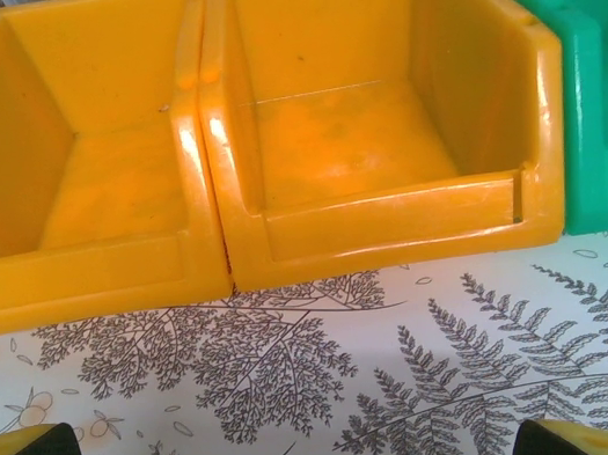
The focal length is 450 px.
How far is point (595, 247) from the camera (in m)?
0.188
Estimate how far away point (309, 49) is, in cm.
27.1
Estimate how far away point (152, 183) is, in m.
0.256
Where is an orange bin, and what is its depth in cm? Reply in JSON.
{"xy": [382, 132], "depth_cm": 25.5}
